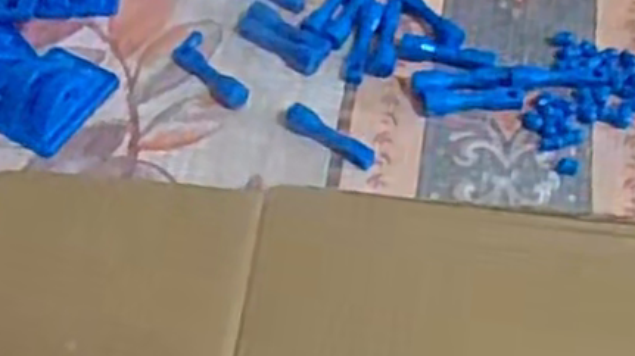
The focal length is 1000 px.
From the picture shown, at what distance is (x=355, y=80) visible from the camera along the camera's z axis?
392 millimetres

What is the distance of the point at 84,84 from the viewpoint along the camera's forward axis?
39.6cm

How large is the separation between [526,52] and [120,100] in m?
0.161

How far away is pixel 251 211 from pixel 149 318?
5.2 cm

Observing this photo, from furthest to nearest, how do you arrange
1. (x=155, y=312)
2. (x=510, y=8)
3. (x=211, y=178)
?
1. (x=510, y=8)
2. (x=211, y=178)
3. (x=155, y=312)

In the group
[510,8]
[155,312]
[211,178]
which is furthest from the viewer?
[510,8]

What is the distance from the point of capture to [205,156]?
376 mm

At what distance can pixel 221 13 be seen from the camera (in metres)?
0.416

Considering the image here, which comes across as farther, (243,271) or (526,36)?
(526,36)

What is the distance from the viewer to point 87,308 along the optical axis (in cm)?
33.4

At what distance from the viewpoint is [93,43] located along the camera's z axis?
41.3 cm

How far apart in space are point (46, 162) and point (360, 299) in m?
0.132

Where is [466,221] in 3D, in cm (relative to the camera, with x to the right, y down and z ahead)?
(5.2, 1.5, 35.1)

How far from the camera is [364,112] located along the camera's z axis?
0.383 m

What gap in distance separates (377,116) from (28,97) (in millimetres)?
135

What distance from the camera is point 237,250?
13.62 inches

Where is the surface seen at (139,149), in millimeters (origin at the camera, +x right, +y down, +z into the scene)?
(-67, -11, 379)

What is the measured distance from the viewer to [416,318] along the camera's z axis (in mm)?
330

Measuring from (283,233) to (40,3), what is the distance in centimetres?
15.3

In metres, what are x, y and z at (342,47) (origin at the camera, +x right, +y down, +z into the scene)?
(0.010, -0.052, 0.400)

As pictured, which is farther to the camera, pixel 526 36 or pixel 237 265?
pixel 526 36

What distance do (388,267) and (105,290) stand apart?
0.096m
